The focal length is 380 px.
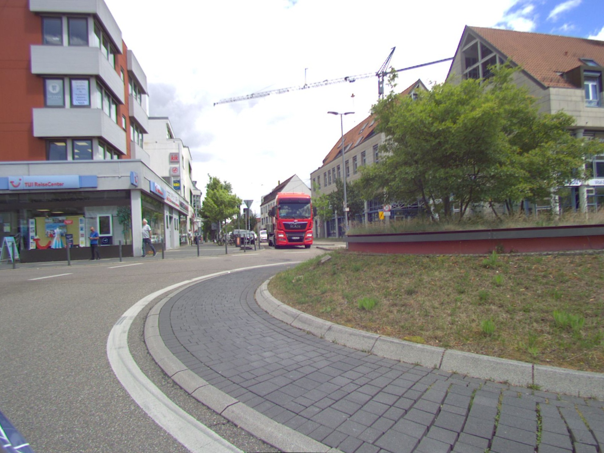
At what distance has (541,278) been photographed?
17.0 ft

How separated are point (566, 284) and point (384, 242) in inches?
133

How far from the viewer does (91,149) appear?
2221 centimetres

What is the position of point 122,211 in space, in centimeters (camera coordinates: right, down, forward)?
(-953, -76, 1969)

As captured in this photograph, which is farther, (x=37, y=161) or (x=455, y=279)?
(x=37, y=161)

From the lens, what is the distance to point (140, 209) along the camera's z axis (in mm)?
19966

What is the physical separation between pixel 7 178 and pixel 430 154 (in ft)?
67.2

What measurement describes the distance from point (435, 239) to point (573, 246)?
2.10 metres

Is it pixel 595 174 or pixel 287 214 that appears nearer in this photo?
pixel 595 174

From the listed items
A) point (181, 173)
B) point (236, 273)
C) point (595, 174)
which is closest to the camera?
point (595, 174)

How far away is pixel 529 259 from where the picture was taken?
5.92m

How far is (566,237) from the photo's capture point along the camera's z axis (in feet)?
20.7

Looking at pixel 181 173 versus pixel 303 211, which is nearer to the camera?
pixel 303 211

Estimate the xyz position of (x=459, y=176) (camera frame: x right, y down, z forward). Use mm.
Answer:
(2821, -874, 6850)

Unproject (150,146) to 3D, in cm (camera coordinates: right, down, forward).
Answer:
(-1714, -875, 4193)

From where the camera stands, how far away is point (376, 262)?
7.14m

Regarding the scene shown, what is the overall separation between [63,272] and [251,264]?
262 inches

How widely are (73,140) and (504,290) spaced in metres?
24.3

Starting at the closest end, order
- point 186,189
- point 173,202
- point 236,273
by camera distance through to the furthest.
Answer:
point 236,273
point 173,202
point 186,189

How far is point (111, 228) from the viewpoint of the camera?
19.7 metres

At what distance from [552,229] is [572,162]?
2239mm

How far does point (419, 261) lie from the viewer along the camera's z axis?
6.60m

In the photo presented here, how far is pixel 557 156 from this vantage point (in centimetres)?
812
